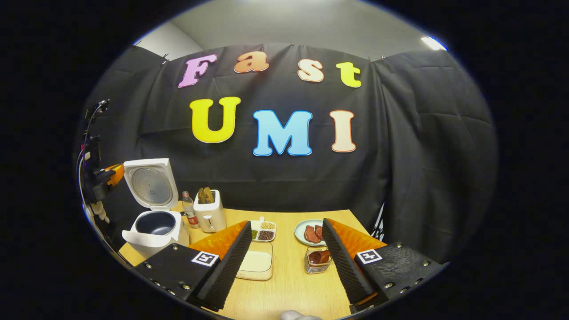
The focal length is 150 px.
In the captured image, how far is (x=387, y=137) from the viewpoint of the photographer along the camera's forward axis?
851 mm

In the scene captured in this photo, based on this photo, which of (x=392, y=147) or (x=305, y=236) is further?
(x=392, y=147)

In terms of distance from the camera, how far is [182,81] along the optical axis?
0.67m

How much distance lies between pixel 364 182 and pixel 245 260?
0.87 m

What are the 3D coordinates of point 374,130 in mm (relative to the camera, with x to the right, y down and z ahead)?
(638, -260, 873)

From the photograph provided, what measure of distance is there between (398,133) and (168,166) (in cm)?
126.8

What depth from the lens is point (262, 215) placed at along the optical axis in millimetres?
742

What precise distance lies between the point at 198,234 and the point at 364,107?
1.33 metres

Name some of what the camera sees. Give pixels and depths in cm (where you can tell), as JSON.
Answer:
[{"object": "light wooden table", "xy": [288, 284]}, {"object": "white toaster", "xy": [210, 211], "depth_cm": 49.6}, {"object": "open white rice cooker", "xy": [153, 229]}, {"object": "wire chopstick holder", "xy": [317, 269]}, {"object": "shallow rice tray", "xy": [256, 262], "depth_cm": 38.5}]

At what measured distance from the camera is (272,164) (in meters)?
0.85

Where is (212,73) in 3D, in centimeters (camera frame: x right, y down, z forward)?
(-51.3, -70.5, 71.5)

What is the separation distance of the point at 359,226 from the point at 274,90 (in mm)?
1007

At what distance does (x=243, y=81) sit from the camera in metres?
0.76

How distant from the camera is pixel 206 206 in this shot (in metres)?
0.51

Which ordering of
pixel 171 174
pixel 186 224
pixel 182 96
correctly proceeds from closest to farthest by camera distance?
1. pixel 171 174
2. pixel 186 224
3. pixel 182 96

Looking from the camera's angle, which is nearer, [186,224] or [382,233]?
[186,224]

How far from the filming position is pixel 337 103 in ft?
2.77

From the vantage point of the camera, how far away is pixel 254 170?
84.1 cm
